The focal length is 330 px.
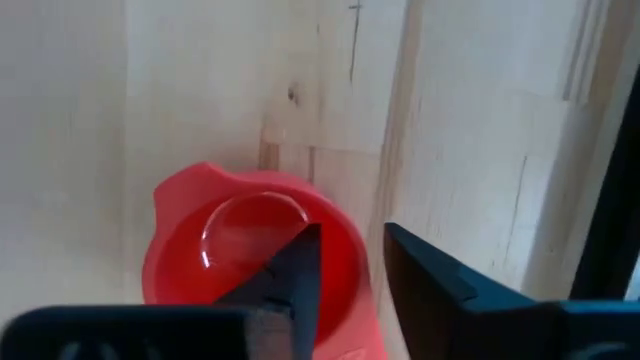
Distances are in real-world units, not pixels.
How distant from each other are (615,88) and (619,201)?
1.77 inches

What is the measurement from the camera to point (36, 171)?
10.5 centimetres

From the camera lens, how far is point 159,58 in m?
0.103

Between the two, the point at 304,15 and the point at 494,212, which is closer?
the point at 304,15

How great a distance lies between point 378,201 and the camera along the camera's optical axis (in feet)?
0.402

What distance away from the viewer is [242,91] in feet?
0.356

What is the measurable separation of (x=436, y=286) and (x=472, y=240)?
74 mm

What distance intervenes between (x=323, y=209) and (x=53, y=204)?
0.092 metres

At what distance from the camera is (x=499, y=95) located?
0.394 ft

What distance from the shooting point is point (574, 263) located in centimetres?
14.0

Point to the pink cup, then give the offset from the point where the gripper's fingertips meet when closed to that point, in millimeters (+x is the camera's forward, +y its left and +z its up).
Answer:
[251,251], offset (0, 36, -5)

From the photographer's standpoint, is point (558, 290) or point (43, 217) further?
point (558, 290)

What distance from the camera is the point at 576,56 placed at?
121mm

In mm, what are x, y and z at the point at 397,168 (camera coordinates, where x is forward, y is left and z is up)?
(121, -26, 5)

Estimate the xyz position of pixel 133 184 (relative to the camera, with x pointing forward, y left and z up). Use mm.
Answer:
(110, 66, -1)

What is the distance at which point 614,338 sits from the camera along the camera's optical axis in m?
0.035

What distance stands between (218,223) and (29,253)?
6.8 centimetres

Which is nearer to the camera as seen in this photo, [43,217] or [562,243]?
[43,217]
